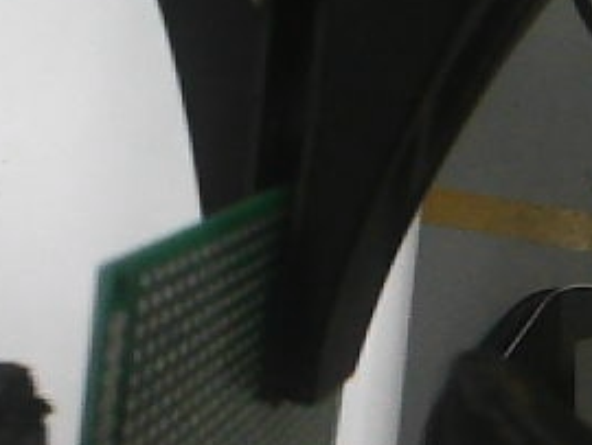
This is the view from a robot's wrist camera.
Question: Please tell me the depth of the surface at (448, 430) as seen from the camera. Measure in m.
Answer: Its depth is about 0.115 m.

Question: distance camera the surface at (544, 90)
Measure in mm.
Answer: About 1175 mm from the camera.

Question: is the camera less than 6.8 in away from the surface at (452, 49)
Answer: yes

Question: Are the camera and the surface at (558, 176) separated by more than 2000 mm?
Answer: no

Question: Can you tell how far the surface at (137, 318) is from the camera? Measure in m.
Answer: I'd say 0.096 m.

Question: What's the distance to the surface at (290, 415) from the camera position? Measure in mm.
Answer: The surface at (290, 415) sits about 145 mm away.

